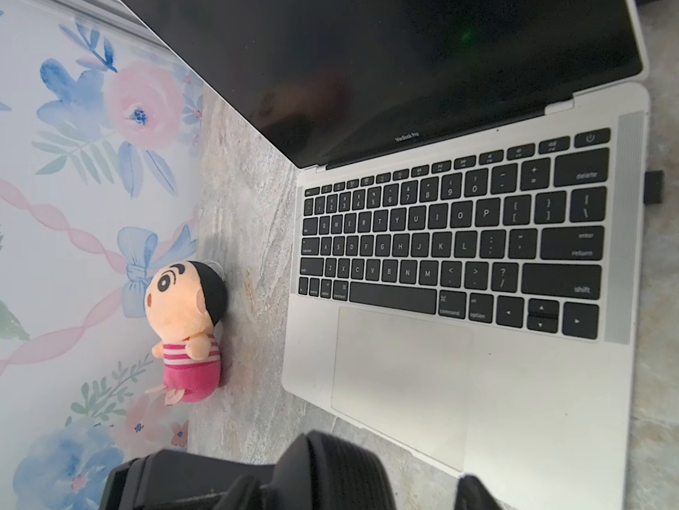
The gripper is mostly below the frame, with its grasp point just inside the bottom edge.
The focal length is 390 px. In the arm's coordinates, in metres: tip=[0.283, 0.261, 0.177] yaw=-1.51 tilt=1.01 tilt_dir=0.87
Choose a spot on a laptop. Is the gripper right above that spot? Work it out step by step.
Laptop: pixel (549, 408)
Where the gripper would land: (364, 498)
Error right in the image ≈ -0.027 m (measured parallel to the ground, though from here the point appears right of the landing spot)
Error up in the image ≈ 0.002 m
Image right, in the arm's axes = (cos(yaw), sin(yaw)) = (cos(-1.51), sin(-1.51)) = (0.061, -0.998)
Image up, in the arm's axes = (-sin(yaw), cos(yaw)) = (0.998, 0.061)
Move = error right × image right + error up × image up = -0.027 × (0.061, -0.998) + 0.002 × (0.998, 0.061) = (0.000, 0.027) m
Target = tip + move = (0.283, 0.261) + (0.000, 0.027) = (0.283, 0.288) m
Length of the move = √(0.000² + 0.027²) = 0.027 m
Lined up (within 0.02 m)? 0.027 ≥ 0.02, so no
